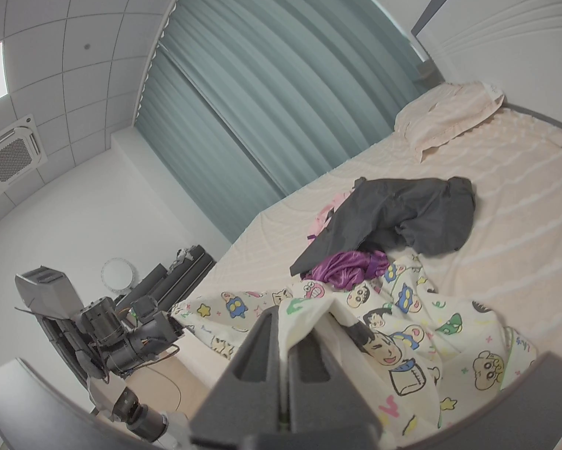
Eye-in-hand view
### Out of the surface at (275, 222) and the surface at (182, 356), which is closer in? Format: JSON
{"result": "surface at (182, 356)"}

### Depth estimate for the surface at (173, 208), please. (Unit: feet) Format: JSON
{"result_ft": 8.9}

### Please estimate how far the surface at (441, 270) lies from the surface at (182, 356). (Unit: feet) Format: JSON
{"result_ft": 3.0}

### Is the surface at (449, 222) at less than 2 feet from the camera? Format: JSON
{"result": true}

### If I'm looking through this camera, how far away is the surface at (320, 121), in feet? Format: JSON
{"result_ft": 4.8}

